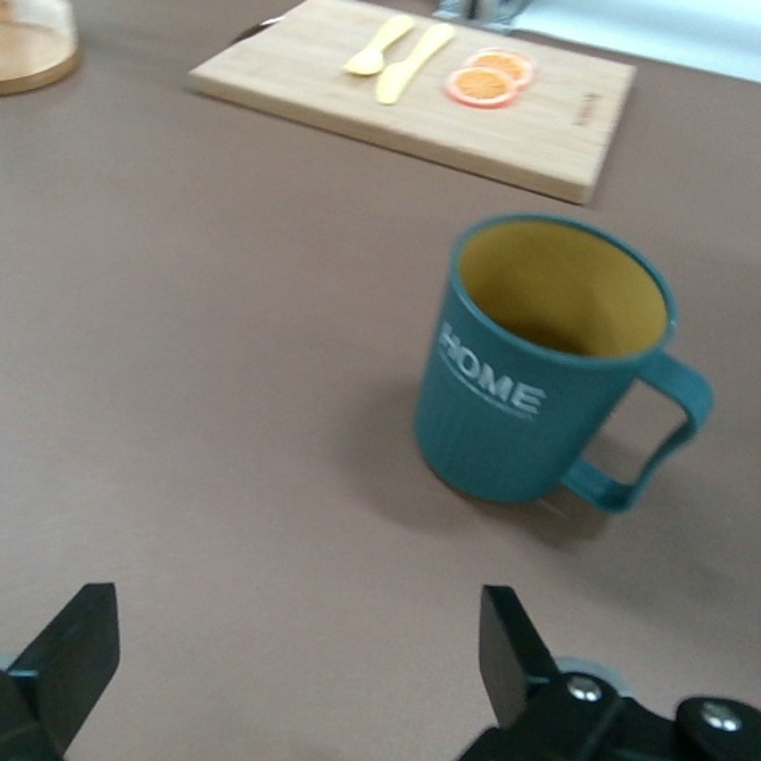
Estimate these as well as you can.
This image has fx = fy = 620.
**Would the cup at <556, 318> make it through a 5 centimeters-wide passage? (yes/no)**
no

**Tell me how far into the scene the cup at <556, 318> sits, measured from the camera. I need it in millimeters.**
268 millimeters

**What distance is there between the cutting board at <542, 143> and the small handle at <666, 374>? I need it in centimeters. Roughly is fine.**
31 centimeters

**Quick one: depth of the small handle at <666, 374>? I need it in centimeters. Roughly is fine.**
21 centimeters

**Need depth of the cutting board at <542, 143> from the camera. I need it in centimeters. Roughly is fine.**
46 centimeters

